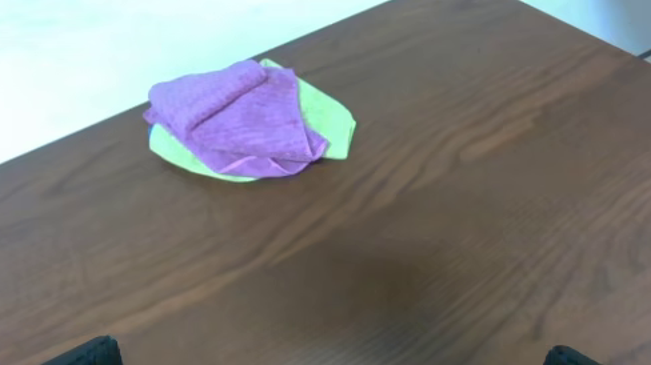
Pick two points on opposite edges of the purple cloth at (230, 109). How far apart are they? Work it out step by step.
Actual size ≈ 12.3 cm
Edges: (221, 71), (248, 177)
Apparent size = √((248 − 221)² + (177 − 71)²) = 109 px
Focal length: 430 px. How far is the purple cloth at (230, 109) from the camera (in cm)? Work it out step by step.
Distance = focal length × actual size ÷ apparent size = 430 × 12.3 ÷ 109 = 48.5 cm
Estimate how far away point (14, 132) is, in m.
0.568
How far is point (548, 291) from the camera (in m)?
0.355
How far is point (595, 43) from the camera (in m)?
0.546
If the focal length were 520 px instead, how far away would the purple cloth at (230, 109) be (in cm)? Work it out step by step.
Distance = focal length × actual size ÷ apparent size = 520 × 12.3 ÷ 109 = 58.7 cm
